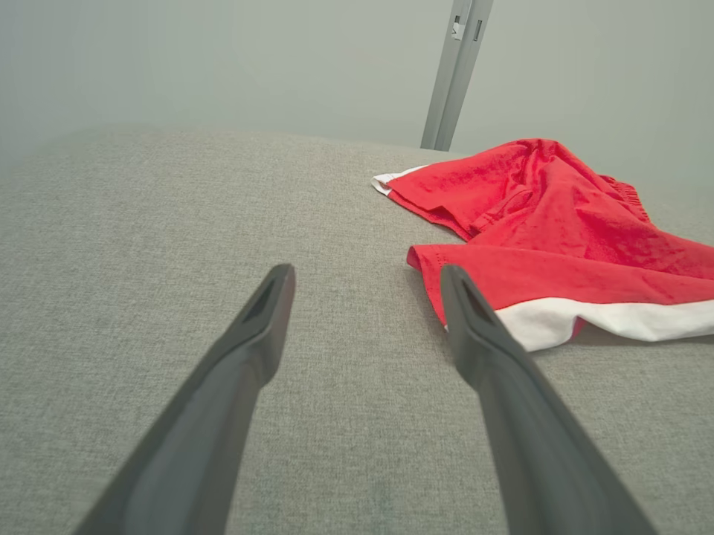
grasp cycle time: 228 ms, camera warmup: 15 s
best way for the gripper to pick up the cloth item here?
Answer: Pinch a raised fold from above and lift slowly so the soft fabric doesn't slip out.
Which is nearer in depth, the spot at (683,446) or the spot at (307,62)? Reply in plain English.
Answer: Should be the spot at (683,446).
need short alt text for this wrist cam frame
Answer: Crumpled fabric beside open gripper fingers
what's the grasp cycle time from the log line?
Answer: The grasp cycle time is 228 ms.
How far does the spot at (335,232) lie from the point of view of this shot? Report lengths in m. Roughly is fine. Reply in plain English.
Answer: Somewhere near 0.28 m.
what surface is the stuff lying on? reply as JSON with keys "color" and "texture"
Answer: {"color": "gray", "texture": "woven fabric"}
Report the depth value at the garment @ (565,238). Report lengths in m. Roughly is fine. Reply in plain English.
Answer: Looks like 0.26 m.
